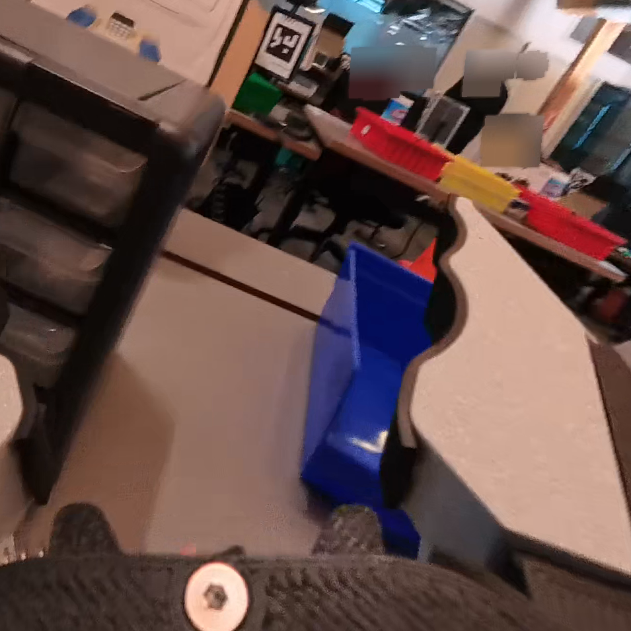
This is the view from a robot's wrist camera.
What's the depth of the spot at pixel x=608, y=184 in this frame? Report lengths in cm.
471.4 cm

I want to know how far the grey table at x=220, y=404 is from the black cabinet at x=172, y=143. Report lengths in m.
0.276 m

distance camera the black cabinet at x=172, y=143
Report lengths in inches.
7.2 in

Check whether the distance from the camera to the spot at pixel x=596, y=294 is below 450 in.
Yep

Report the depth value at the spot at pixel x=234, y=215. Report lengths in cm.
230.6 cm

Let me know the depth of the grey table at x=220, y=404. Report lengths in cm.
42.6 cm

